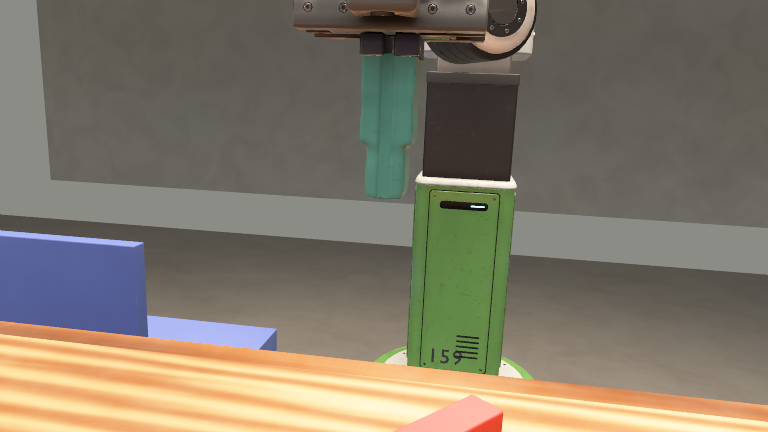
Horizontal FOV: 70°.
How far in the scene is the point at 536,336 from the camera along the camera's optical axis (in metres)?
2.673

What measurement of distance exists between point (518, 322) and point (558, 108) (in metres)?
3.520

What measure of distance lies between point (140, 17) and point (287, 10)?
5.715 ft

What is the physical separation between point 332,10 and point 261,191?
6.304m

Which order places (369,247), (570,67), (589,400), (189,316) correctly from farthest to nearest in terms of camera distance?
(570,67) > (369,247) > (189,316) > (589,400)

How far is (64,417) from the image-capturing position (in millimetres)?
384

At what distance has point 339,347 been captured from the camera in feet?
8.082

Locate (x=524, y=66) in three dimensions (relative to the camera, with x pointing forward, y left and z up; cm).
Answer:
(569.9, -146.1, 155.4)

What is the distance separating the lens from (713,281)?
370.0cm

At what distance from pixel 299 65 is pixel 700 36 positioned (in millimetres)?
4104

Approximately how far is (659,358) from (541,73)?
3.860 metres

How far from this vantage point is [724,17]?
533.0 cm

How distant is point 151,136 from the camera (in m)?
6.493

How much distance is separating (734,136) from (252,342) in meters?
5.899

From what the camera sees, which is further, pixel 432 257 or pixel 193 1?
pixel 193 1

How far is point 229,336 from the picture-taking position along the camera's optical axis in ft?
3.775

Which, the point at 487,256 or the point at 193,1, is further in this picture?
the point at 193,1

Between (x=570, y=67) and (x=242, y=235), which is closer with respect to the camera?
(x=242, y=235)

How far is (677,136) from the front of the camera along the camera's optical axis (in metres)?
5.598

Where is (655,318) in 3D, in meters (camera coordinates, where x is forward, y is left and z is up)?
(2.977, -1.474, -0.557)

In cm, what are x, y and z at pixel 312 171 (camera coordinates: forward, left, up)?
(626.7, 81.7, 50.9)

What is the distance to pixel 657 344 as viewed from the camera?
8.655 ft

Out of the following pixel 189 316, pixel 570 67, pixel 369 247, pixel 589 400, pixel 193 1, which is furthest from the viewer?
pixel 193 1
